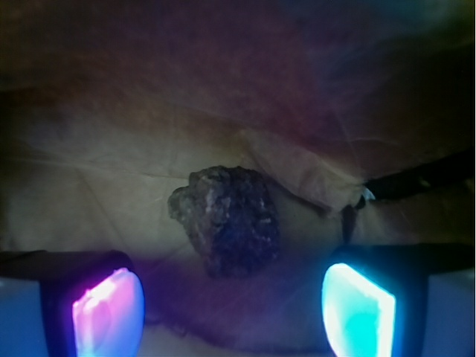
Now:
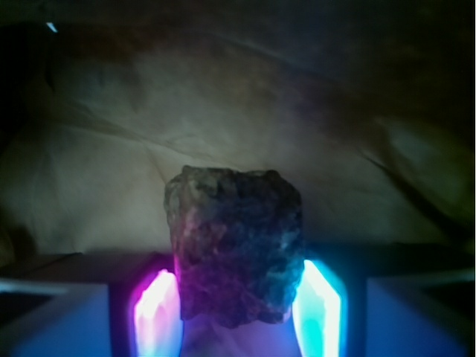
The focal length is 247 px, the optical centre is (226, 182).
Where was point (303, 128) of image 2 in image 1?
[192, 141]
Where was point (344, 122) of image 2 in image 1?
[222, 134]
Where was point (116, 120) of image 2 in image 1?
[48, 148]
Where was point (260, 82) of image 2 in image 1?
[156, 111]
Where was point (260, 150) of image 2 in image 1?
[163, 161]
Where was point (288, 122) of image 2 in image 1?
[181, 138]
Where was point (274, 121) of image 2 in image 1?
[170, 138]
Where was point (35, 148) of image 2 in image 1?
out of view
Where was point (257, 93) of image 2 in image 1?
[155, 119]
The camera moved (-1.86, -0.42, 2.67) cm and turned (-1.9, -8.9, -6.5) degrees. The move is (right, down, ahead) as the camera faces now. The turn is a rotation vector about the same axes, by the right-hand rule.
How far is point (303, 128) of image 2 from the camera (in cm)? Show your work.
In image 1: (192, 141)
Lens distortion: small
With the camera's turn undone = (192, 141) rotated by (1.9, 8.9, 6.5) degrees = (236, 131)
Shift in x = 236 - 303 = -67 px
Pixels from centre = 236 - 226 = 10 px
Depth = (focal length × move right - pixels from centre × move ahead) / shift = (247 × (-1.86) - 10 × 2.67) / (-67) = (-459.42 - 26.7) / (-67) = -486.12 / (-67) = 7.3 cm
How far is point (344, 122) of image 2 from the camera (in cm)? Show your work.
In image 1: (222, 134)
Lens distortion: small
With the camera's turn undone = (222, 134) rotated by (1.9, 8.9, 6.5) degrees = (267, 127)
Shift in x = 267 - 344 = -77 px
Pixels from centre = 267 - 226 = 41 px
Depth = (focal length × move right - pixels from centre × move ahead) / shift = (247 × (-1.86) - 41 × 2.67) / (-77) = (-459.42 - 109.47) / (-77) = -568.89 / (-77) = 7.4 cm
